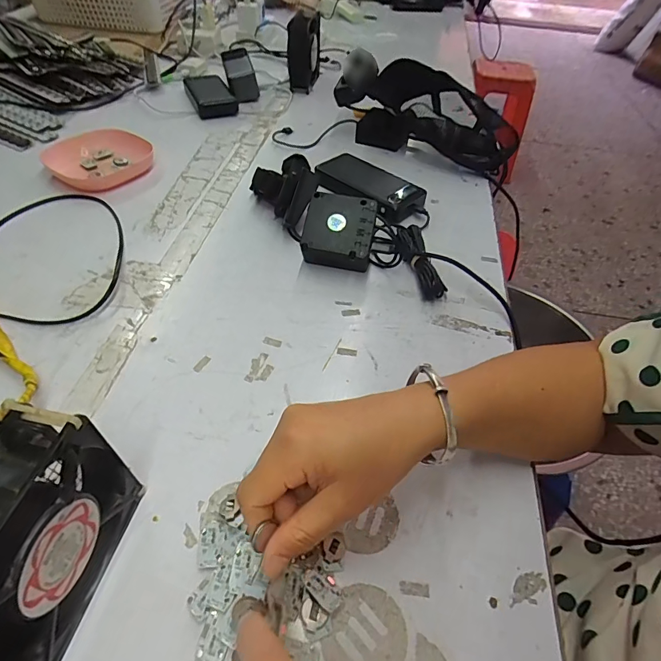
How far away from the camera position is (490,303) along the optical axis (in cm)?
47.0

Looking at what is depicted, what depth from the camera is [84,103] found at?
787 millimetres

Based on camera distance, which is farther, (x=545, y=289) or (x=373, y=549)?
(x=545, y=289)

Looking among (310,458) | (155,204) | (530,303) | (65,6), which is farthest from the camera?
(65,6)

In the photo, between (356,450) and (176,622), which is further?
(176,622)

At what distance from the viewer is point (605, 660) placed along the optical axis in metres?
0.277

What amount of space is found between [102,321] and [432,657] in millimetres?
409

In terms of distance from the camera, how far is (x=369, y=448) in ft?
0.801

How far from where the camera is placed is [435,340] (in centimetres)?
43.0

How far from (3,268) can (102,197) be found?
160 mm

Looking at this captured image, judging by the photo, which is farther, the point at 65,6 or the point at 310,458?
the point at 65,6

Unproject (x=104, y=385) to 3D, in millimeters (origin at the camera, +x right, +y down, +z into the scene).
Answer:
(-209, 50, 386)

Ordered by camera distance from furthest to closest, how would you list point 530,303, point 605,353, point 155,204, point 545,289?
point 545,289
point 530,303
point 155,204
point 605,353

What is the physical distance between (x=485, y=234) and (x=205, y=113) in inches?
22.18

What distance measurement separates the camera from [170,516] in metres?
0.310

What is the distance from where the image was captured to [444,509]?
31.9 centimetres

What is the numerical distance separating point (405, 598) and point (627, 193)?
8.258 ft

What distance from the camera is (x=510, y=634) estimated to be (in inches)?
10.61

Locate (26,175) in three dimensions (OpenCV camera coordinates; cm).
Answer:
(-44.4, -22.6, 61.0)

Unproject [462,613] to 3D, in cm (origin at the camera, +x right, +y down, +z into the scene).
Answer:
(8.7, 18.7, 27.5)

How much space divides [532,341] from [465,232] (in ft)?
1.226

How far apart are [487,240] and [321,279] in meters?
0.230

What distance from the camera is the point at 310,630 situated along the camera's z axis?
26.4cm
